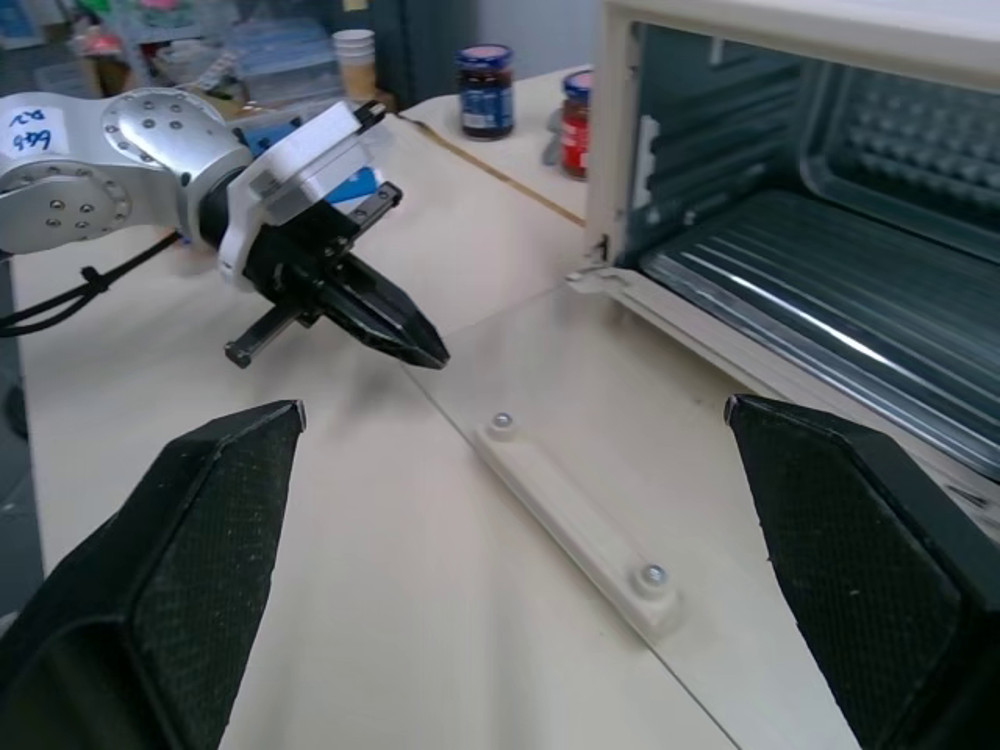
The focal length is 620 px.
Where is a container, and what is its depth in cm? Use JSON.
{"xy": [485, 63], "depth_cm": 58.6}
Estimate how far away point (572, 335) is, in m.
0.387
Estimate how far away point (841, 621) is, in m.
0.072
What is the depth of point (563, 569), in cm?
26.3
